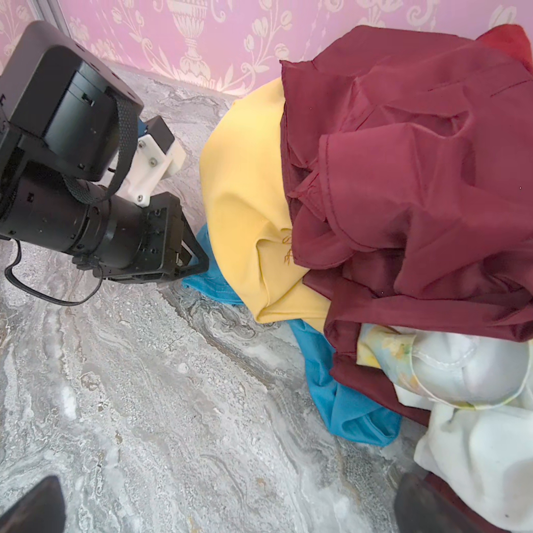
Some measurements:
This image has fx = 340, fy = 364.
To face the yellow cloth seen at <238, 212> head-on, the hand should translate 1.5 cm right and 1.3 cm up.
